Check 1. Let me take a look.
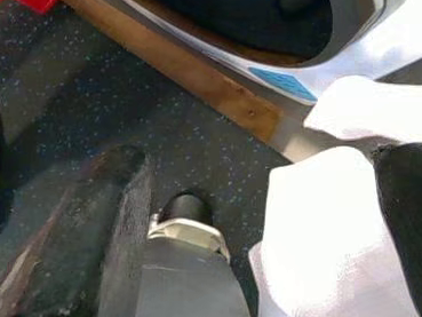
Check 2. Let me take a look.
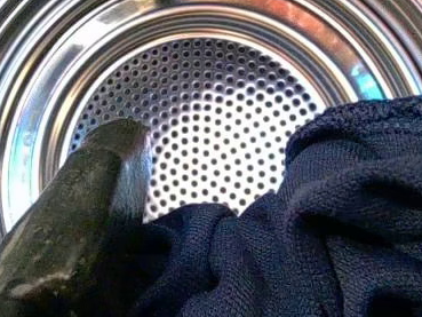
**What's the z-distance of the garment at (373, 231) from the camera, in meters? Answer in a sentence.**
The garment at (373, 231) sits about 0.066m away.

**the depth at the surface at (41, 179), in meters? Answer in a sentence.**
The depth is 0.511m.

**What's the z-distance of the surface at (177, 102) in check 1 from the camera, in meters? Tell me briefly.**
0.633m from the camera.

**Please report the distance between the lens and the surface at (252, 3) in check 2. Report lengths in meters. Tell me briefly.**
Maybe 0.483m.

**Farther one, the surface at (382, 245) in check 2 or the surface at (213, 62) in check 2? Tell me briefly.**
Farther: the surface at (213, 62) in check 2

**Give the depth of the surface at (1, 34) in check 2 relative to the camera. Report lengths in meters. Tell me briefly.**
Estimated at 0.455m.

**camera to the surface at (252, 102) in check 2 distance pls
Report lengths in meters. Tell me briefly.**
Around 0.510m.

